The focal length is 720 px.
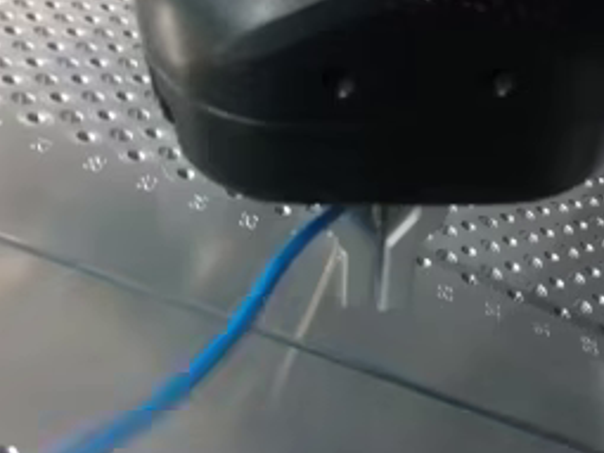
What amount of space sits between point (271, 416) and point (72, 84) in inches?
7.06

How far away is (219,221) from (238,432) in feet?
0.305

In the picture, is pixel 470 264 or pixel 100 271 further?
pixel 470 264

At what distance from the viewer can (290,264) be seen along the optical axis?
255 millimetres

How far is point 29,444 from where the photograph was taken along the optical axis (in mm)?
171

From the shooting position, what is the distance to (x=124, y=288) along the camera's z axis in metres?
0.222

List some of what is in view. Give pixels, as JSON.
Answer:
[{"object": "blue cable", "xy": [214, 347]}]

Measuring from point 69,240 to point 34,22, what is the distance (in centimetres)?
15.6

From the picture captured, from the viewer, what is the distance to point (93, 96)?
308 mm

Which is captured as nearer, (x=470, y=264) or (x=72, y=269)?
(x=72, y=269)

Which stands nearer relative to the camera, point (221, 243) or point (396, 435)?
point (396, 435)

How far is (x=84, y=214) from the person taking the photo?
0.799 feet

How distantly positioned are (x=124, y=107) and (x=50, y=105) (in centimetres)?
3.0

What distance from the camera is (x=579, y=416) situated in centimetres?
23.9

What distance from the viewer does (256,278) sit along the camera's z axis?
24.4 centimetres

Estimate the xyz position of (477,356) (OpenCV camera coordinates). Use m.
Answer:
(0.061, 0.045, 0.247)

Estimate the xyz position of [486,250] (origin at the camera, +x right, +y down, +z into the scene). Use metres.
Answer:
(0.079, 0.010, 0.306)

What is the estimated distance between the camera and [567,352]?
266 millimetres
